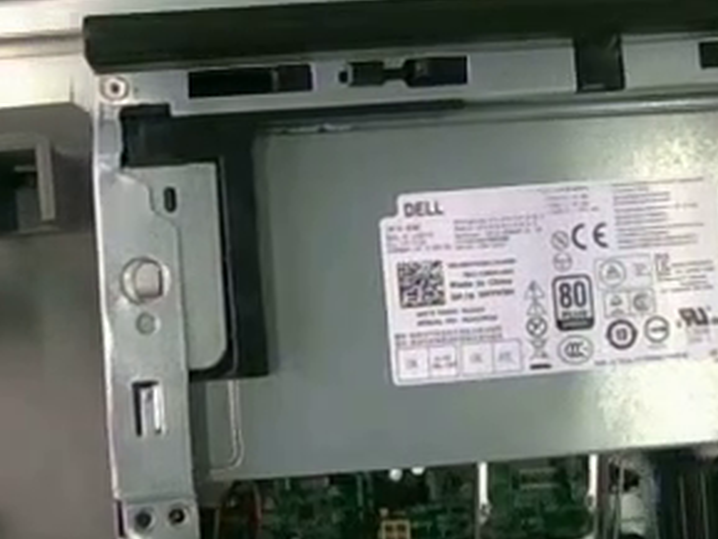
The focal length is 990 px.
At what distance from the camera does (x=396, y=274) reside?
22.3 cm

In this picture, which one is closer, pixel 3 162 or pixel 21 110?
pixel 3 162

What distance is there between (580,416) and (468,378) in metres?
0.03

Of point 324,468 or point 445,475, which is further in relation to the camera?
point 445,475

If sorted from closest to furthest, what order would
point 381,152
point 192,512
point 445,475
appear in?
point 192,512, point 381,152, point 445,475

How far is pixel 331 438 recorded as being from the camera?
219 mm

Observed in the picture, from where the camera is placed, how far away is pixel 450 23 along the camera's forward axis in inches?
8.52

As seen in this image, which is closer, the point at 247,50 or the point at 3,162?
the point at 247,50

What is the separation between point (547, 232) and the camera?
227 millimetres

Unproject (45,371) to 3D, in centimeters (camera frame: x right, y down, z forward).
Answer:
(-11.7, 3.8, 35.9)

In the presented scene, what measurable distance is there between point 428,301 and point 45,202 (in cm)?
16.2

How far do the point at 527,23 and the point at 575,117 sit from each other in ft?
0.08

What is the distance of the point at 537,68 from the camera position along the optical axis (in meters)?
0.22

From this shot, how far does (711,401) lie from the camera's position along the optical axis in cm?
23.0

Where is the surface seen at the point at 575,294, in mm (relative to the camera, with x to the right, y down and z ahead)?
(48, 6, 227)

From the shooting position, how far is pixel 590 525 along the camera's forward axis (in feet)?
1.21

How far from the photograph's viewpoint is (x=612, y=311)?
22.8cm

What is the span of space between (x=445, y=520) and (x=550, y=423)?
0.15 metres

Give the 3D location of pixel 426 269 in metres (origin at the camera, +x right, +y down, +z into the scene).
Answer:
(0.015, 0.000, 0.224)

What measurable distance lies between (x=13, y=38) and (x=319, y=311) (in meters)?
0.22

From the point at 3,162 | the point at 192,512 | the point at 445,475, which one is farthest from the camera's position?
the point at 445,475

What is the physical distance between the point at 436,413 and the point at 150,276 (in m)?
0.07

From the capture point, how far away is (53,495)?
0.36 meters
